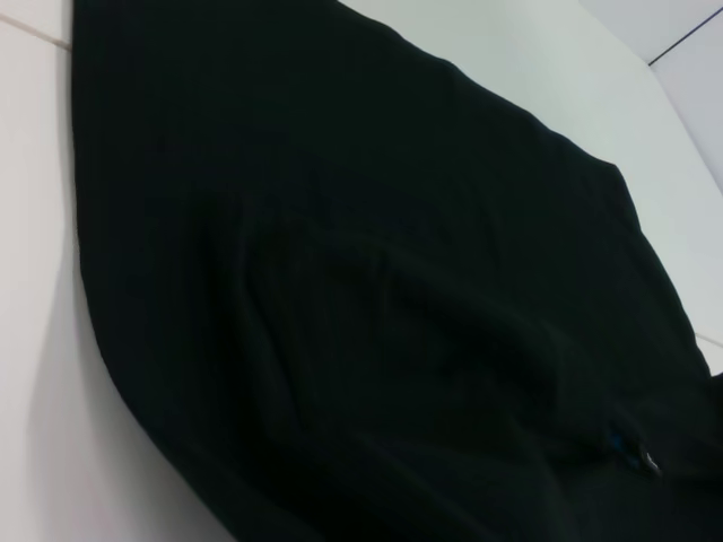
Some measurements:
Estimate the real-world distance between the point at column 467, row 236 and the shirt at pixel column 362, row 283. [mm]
124

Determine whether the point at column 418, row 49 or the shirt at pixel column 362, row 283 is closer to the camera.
shirt at pixel column 362, row 283

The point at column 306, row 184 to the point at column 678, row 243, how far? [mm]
511

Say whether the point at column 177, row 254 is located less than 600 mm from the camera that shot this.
Yes.

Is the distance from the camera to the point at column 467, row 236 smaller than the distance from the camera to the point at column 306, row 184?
No.

